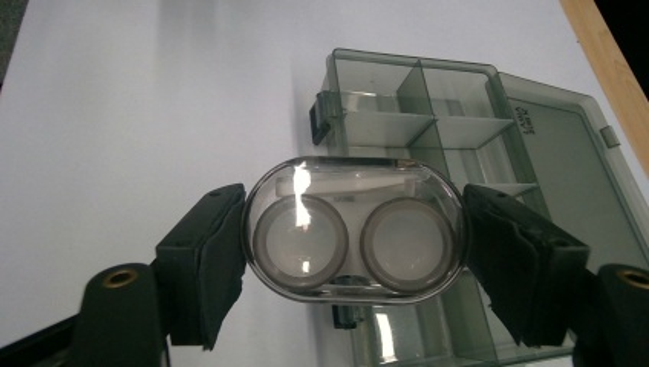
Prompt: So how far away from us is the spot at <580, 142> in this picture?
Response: Approx. 0.288 m.

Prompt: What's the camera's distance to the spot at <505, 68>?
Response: Approx. 0.319 m.

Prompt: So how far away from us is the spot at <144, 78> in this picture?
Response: Approx. 0.221 m.

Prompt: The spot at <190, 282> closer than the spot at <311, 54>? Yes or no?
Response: Yes.

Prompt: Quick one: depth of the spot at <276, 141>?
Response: Approx. 0.228 m.

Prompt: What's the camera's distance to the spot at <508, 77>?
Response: Approx. 0.265 m.

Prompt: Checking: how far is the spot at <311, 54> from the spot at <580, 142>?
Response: Approx. 0.245 m.

